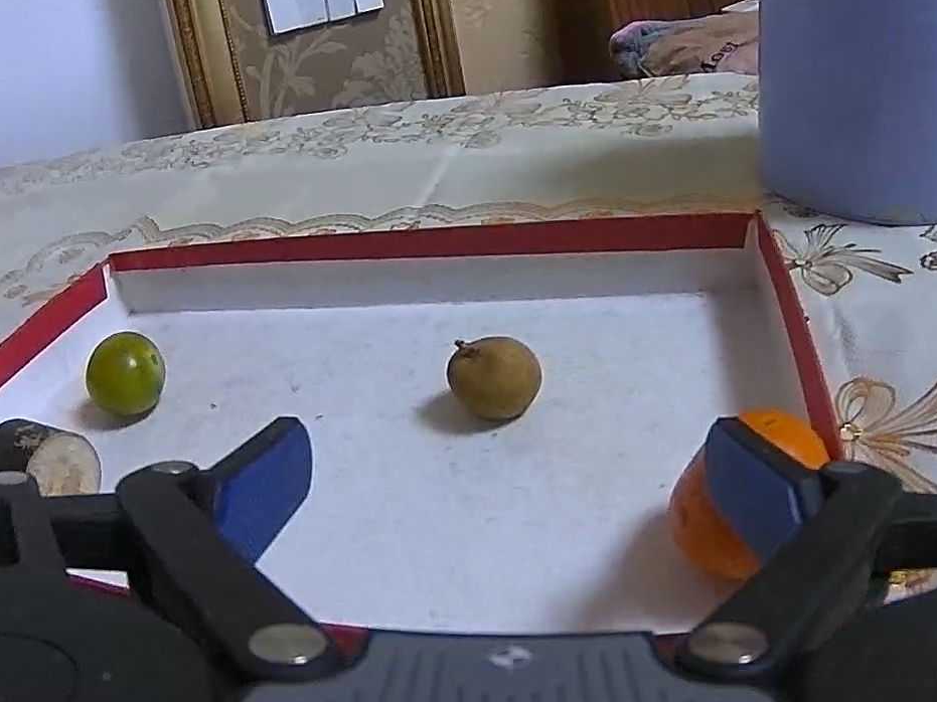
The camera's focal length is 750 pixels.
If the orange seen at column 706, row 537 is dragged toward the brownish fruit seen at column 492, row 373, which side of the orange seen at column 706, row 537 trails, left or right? right
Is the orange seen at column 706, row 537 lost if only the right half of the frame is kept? no
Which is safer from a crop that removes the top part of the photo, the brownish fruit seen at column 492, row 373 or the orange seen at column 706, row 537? the orange
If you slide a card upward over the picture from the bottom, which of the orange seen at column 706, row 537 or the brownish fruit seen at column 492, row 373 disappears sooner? the orange
